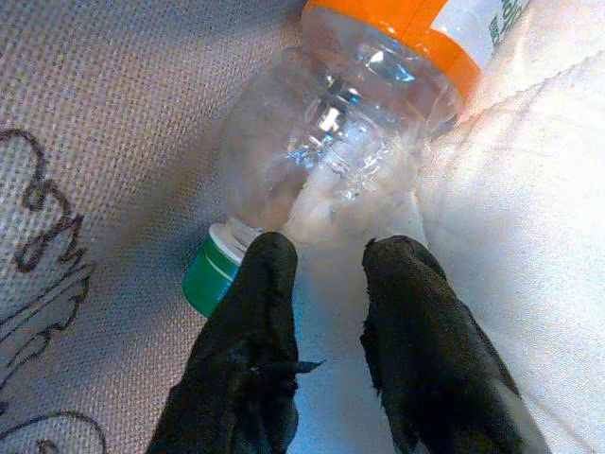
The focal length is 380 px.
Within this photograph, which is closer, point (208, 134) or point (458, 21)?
point (458, 21)

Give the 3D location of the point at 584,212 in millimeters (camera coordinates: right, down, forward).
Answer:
(64, -3, 86)

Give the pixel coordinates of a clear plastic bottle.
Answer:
(359, 124)

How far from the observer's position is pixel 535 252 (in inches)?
3.45

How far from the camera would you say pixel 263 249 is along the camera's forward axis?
8.8 cm

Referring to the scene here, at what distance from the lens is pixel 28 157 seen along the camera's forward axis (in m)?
0.07

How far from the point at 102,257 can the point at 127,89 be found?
0.04 metres

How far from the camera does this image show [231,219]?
11.3 centimetres

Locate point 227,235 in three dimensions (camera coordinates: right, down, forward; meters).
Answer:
(-0.021, 0.003, 0.105)

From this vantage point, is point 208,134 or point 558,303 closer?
point 558,303

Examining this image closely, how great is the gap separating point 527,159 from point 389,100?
0.04 m

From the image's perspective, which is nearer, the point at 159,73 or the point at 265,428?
the point at 265,428

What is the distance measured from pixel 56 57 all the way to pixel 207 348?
0.209ft

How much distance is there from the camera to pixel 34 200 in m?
0.08

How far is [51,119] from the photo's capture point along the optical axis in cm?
7.7

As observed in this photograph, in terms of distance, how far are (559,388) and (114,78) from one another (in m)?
0.12

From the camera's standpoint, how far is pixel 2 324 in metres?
0.08

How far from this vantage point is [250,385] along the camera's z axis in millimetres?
63
